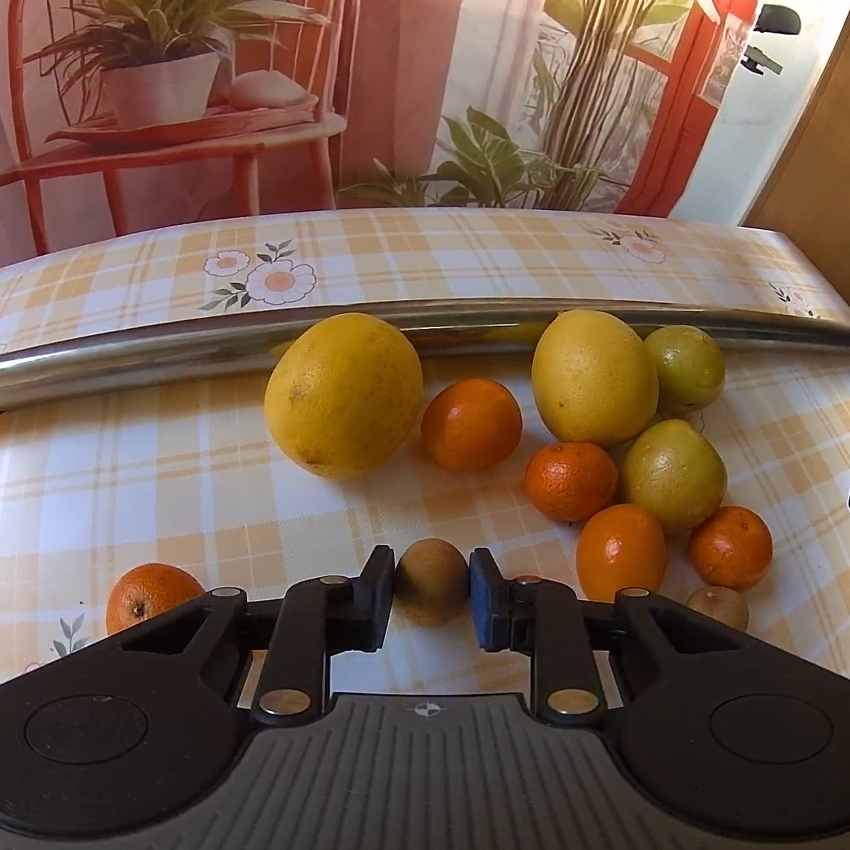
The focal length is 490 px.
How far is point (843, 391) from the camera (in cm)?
28.4
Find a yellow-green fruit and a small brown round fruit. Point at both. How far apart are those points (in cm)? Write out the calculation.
Yellow-green fruit: at (344, 391), depth: about 15.4 cm
Small brown round fruit: at (431, 579), depth: about 13.8 cm
Difference across the image: about 6.2 cm
Depth difference = 15.4 - 13.8 = 1.6 cm
Straight-line distance = sqrt(difference across the image^2 + depth difference^2) = sqrt(6.2^2 + 1.6^2) = 6.4 cm
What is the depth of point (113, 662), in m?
0.061
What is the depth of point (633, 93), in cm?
46.0
